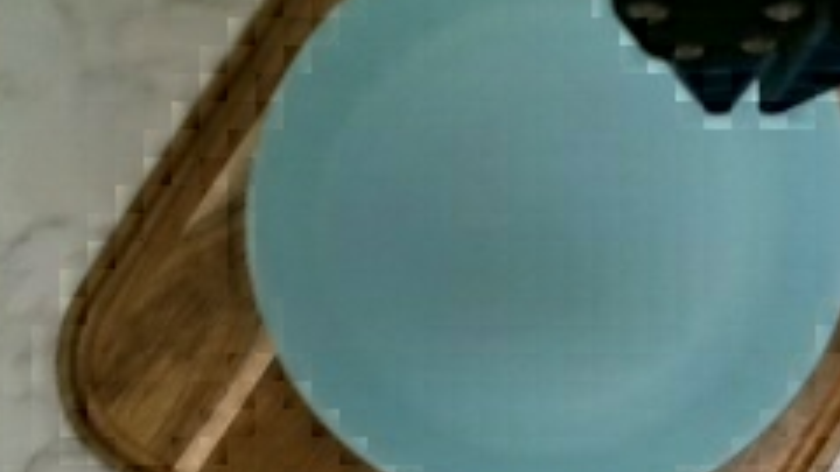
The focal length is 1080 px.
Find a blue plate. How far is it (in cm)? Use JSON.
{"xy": [554, 249], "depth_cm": 46.2}
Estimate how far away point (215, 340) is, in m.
0.477
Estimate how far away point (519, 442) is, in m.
0.455
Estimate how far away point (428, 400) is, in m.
0.458
